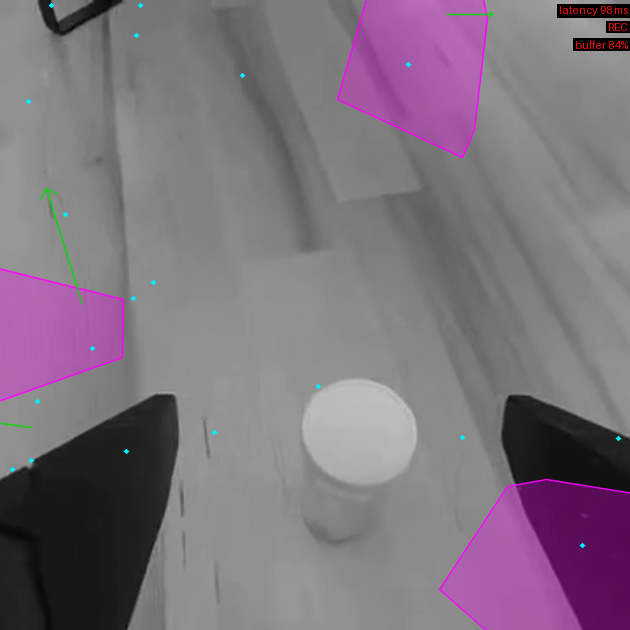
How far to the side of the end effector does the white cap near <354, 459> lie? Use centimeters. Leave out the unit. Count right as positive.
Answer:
+0.3
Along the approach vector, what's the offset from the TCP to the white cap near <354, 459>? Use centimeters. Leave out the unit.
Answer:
0.9
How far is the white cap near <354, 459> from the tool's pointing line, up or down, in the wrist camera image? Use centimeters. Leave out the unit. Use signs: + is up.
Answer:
-1.7
